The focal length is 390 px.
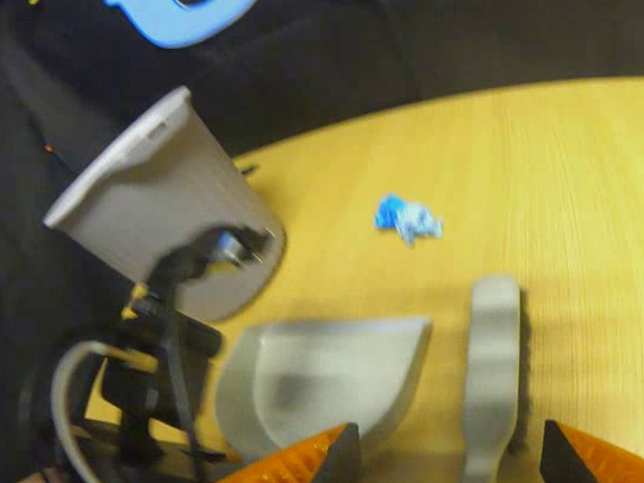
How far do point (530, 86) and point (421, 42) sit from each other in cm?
18.2

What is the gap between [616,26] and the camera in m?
0.331

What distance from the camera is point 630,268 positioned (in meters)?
0.226

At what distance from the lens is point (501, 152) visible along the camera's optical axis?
0.397 m

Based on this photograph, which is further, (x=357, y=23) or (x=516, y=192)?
(x=357, y=23)

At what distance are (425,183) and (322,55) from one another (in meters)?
0.319

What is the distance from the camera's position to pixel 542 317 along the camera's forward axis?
24.2 centimetres

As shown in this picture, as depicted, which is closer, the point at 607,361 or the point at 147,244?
the point at 607,361

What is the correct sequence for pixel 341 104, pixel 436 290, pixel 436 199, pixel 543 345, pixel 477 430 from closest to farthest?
pixel 477 430, pixel 543 345, pixel 436 290, pixel 436 199, pixel 341 104

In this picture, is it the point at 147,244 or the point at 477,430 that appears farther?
the point at 147,244

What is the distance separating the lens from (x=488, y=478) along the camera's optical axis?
0.146 metres

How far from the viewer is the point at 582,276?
0.806 feet

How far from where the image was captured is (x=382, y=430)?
0.782ft

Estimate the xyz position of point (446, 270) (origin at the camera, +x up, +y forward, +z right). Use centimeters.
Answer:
(-2.9, 32.0, 11.0)

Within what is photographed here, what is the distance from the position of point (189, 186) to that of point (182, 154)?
0.035 meters

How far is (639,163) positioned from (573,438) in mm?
351

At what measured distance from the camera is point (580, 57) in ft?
1.314

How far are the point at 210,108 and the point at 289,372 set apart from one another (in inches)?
23.82

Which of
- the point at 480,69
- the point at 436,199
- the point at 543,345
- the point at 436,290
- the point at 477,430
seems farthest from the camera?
the point at 480,69

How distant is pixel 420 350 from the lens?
0.892 ft

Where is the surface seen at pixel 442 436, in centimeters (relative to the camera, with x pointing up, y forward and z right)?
(-15.2, 22.0, 7.6)

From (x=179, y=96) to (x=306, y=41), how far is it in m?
0.293

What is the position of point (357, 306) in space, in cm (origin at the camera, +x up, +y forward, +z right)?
(-6.7, 34.2, 3.2)
